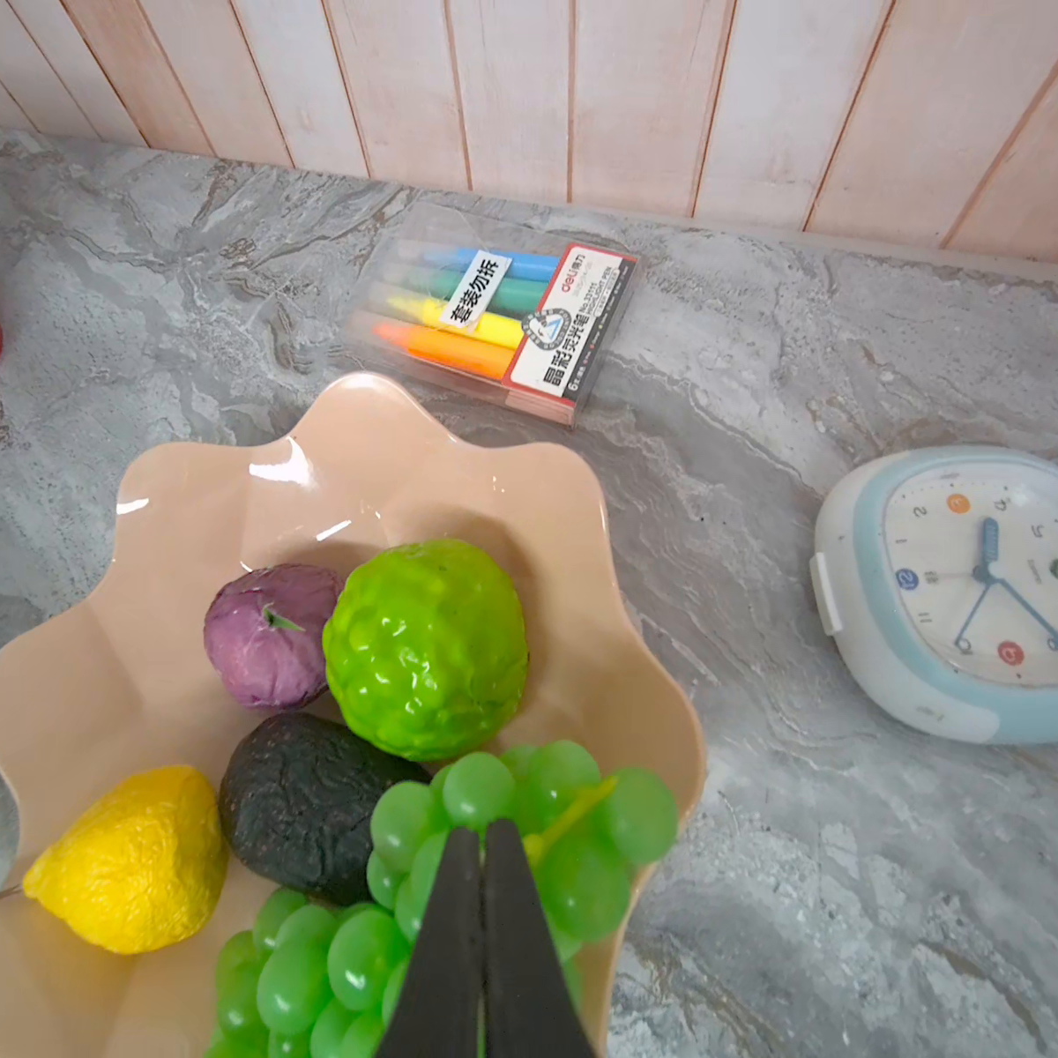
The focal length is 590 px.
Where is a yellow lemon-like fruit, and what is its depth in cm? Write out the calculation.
Position in the image: (129, 879)
Opposite edges: (89, 809), (203, 925)
Span in pixels = sqrt((203 - 89)^2 + (925 - 809)^2) = 163 px
True span: about 5.2 cm
Distance = focal length * true span / span in pixels = 590 * 5.2 / 163 = 18.8 cm
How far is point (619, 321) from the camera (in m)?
0.318
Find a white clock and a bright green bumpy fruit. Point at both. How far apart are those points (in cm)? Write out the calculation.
White clock: pixel (987, 611), depth: about 20.6 cm
Bright green bumpy fruit: pixel (422, 637), depth: about 18.9 cm
Gap in the image plane: about 19.6 cm
Depth gap = 20.6 - 18.9 = 1.7 cm
Straight-line distance = sqrt(gap in the image plane^2 + depth gap^2) = sqrt(19.6^2 + 1.7^2) = 19.7 cm
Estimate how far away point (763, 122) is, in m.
0.309
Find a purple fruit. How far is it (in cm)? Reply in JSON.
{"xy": [270, 611], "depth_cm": 21.6}
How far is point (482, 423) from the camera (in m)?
0.307
